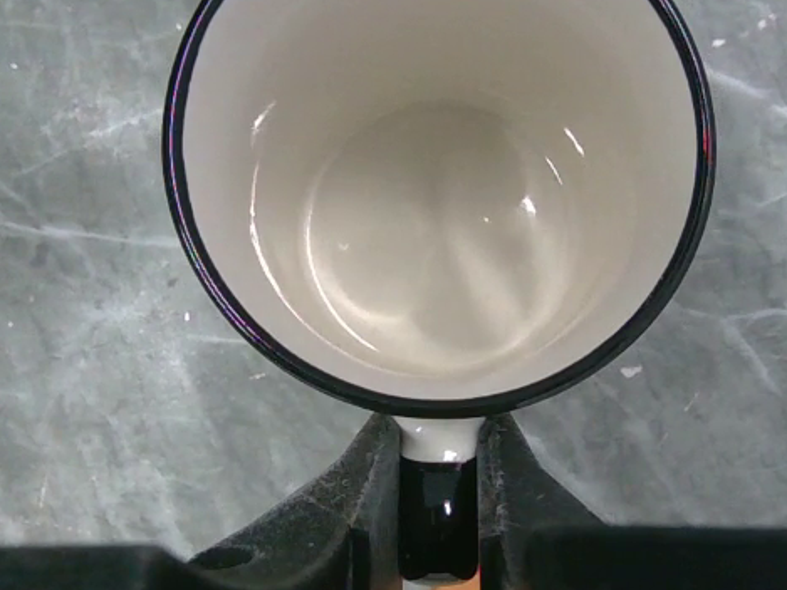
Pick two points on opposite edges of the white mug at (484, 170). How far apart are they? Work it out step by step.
True size ≈ 8.8 cm
Edge pixels: (245, 339), (685, 29)
Size in the image = √((685 − 245)² + (339 − 29)²) = 538 px
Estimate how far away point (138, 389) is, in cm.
23.4
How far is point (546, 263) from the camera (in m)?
0.180
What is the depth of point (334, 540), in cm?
8.0
